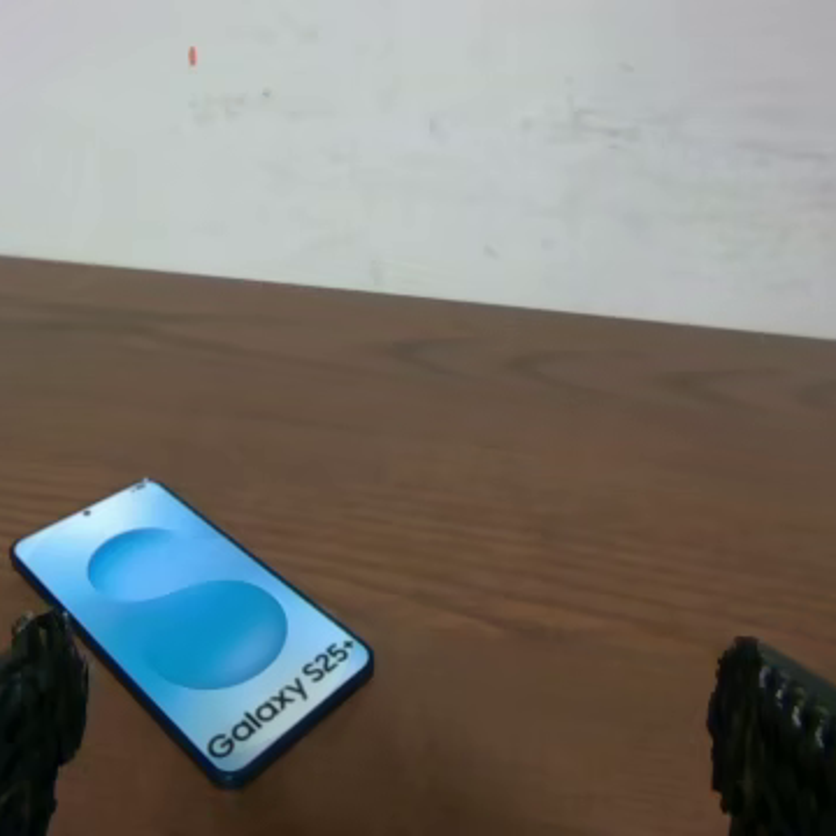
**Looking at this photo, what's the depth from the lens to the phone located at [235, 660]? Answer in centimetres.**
28.6 centimetres

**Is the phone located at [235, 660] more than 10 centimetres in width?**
no

